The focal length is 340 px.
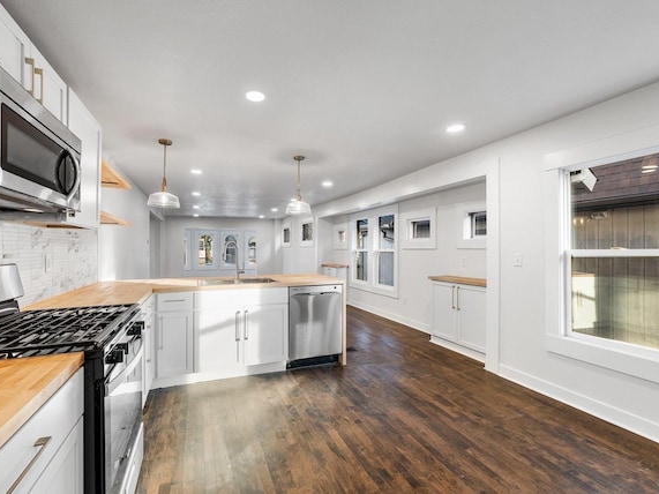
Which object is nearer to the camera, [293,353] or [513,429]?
[513,429]

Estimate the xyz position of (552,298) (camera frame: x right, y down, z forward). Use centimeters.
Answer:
(190, 44, 297)

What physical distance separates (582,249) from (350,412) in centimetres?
232

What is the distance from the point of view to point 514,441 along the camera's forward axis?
2.26m

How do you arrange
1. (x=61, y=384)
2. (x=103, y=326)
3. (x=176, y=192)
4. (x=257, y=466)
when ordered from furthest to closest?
(x=176, y=192), (x=257, y=466), (x=103, y=326), (x=61, y=384)

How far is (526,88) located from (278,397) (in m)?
3.01

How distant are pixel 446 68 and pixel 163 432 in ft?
9.83

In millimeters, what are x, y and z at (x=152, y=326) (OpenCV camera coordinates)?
(-1566, 700, 2944)

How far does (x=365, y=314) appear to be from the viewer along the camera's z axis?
6.49 meters

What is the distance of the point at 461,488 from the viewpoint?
1.81 m

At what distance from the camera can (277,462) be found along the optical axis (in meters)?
2.00

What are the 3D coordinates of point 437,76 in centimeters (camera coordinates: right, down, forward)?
(69, -108, 218)

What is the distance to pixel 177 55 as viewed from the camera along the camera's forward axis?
1.91 meters

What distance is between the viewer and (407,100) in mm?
2523

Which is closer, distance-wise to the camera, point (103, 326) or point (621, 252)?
point (103, 326)

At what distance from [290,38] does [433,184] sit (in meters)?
3.07

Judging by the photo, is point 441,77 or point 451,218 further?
point 451,218

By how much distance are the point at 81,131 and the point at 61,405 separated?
174 cm

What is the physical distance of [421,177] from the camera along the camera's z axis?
4.63 metres

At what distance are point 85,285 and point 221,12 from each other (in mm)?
2762

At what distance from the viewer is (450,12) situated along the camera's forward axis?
1594 millimetres

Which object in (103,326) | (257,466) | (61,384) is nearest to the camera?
(61,384)

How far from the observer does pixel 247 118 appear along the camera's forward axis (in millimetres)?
2814
